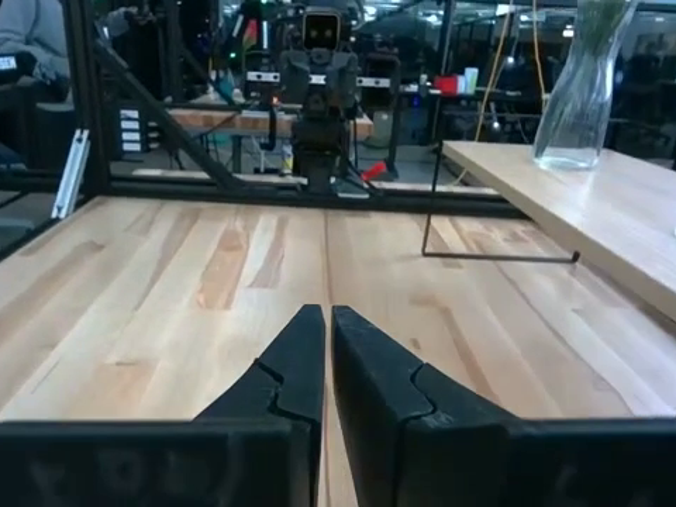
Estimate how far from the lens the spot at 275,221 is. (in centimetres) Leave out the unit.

67.0

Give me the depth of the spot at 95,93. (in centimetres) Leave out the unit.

64.8

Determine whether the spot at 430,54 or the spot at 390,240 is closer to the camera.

spot at 390,240

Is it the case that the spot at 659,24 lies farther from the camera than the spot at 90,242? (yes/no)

Yes

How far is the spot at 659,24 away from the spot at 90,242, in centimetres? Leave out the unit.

505.4

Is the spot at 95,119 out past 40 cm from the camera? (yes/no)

Yes

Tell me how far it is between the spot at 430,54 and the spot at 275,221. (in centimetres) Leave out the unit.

395.7

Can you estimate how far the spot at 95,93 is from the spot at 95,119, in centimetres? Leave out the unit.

3.7

